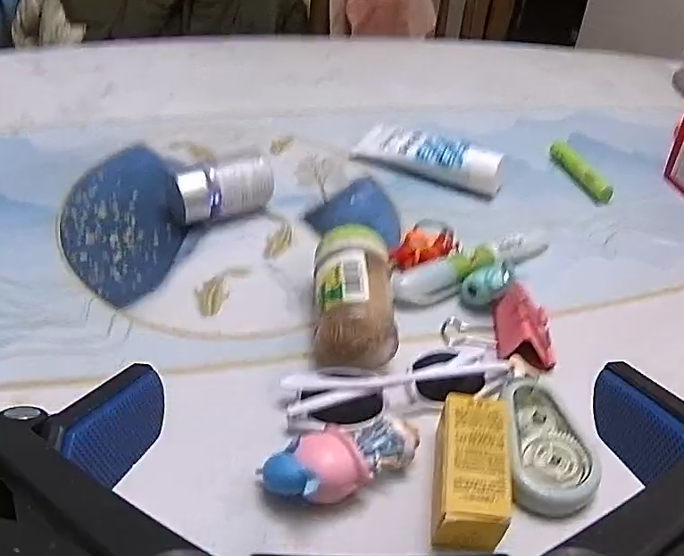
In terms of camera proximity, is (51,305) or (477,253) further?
(477,253)

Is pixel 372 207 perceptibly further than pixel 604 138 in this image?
No

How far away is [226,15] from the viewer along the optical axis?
4.274 feet

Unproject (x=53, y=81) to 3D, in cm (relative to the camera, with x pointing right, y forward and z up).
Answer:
(-29.8, 61.8, 19.3)

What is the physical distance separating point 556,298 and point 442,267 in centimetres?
8.8

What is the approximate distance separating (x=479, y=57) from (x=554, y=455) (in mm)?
587

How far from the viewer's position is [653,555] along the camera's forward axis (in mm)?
63

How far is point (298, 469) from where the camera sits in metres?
0.294

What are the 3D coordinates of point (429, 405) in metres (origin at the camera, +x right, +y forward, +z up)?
(0.048, 0.364, -0.071)

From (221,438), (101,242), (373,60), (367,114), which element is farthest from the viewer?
(373,60)

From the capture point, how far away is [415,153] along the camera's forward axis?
21.22 inches

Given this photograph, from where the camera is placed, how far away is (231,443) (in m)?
0.334

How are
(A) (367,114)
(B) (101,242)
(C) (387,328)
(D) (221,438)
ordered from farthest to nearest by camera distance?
(A) (367,114) → (B) (101,242) → (C) (387,328) → (D) (221,438)

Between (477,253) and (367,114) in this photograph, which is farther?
(367,114)

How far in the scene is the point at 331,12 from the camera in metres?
1.264

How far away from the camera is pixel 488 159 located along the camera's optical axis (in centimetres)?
52.1

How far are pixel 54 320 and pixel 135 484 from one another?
12.8 centimetres

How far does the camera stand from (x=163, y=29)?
133.5 centimetres

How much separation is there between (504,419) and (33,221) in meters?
0.347

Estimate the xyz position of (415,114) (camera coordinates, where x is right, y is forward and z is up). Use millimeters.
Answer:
(72, 640, 159)

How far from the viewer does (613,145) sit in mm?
645

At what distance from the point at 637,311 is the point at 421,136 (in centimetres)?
23.4

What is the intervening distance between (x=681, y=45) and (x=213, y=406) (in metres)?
1.179
